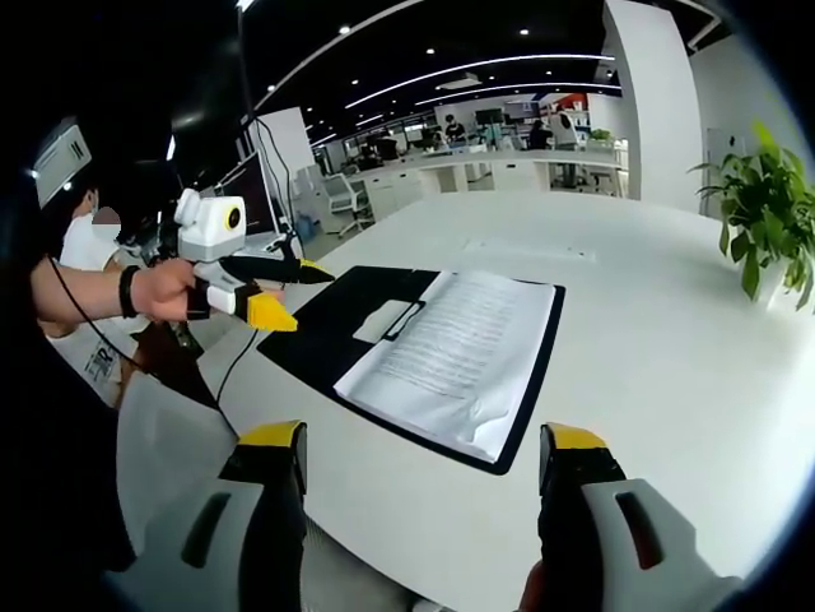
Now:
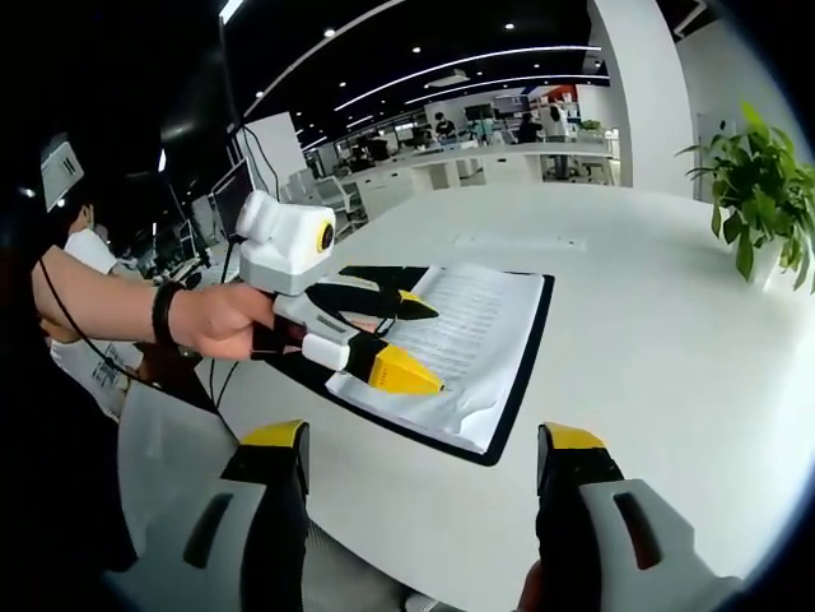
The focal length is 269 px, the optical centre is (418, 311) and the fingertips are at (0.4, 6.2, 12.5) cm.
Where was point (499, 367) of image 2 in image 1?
[511, 376]
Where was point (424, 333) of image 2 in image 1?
[436, 338]
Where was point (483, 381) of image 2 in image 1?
[495, 389]
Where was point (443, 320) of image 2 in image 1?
[455, 326]
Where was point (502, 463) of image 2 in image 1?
[511, 471]
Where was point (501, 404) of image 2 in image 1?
[513, 413]
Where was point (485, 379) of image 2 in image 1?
[498, 387]
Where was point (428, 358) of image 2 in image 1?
[439, 364]
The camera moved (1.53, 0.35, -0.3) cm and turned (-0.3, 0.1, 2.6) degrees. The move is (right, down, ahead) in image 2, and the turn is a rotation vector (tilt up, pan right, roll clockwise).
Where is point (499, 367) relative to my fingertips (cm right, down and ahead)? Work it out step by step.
Same point in image 1: (511, 376)
Lens distortion: too large to triangulate
Depth ≈ 27.7 cm
Right of the camera ≈ 8.8 cm
Down from the camera ≈ 6.0 cm
Offset = (right, down, depth) - fingertips = (8.8, 6.0, 27.7) - (0.4, 6.2, 12.5) = (8.4, -0.2, 15.2) cm
Would the fingertips close on that exact spot? no
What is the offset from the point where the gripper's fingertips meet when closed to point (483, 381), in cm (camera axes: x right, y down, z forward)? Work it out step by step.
Same point in image 1: (495, 389)
Lens distortion: too large to triangulate
Depth ≈ 26.7 cm
Right of the camera ≈ 6.8 cm
Down from the camera ≈ 7.2 cm
Offset = (right, down, depth) - fingertips = (6.8, 7.2, 26.7) - (0.4, 6.2, 12.5) = (6.4, 1.0, 14.2) cm
Would the fingertips close on that exact spot? no
